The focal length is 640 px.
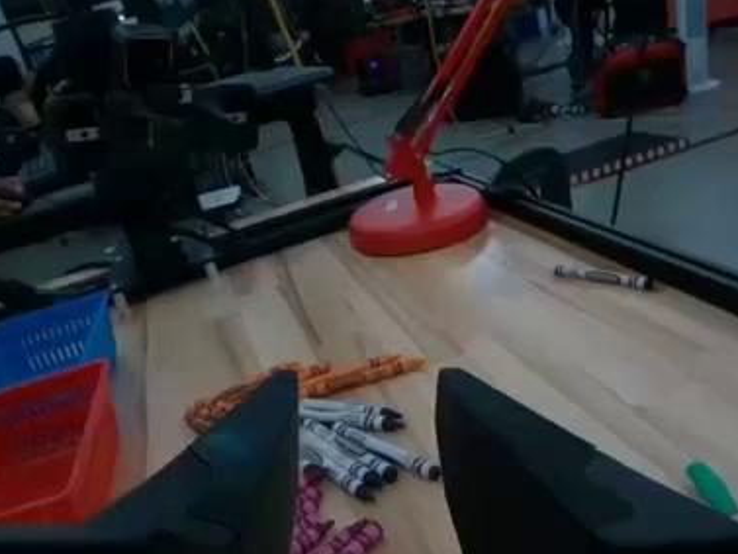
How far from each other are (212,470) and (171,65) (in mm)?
550

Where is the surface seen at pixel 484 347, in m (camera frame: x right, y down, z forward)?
(0.079, 0.049, 0.452)

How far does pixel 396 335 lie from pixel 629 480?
0.42 meters

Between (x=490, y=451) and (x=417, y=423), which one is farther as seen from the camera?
(x=417, y=423)

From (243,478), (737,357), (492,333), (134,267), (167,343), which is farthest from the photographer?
(134,267)

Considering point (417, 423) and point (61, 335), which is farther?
point (61, 335)

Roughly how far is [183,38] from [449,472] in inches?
23.23

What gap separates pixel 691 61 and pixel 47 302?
4.15 meters

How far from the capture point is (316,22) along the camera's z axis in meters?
4.87

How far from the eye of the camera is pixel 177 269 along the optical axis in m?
0.70

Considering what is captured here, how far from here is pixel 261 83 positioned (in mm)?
1142

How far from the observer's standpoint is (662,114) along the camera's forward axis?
3685mm

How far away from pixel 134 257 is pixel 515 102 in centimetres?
403.0

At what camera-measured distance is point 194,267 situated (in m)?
0.71

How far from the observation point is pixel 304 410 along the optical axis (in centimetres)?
41.3

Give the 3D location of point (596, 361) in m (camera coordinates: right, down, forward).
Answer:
(0.140, 0.053, 0.409)

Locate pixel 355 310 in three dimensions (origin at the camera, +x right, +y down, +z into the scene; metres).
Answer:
(-0.013, 0.029, 0.549)

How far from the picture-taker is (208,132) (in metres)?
0.54

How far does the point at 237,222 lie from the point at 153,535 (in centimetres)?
77.7

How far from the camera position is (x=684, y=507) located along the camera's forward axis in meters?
0.06

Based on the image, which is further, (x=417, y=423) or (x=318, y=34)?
(x=318, y=34)

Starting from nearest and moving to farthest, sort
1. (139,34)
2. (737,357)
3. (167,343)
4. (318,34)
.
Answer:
(737,357), (139,34), (167,343), (318,34)

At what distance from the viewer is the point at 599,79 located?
3.85 meters
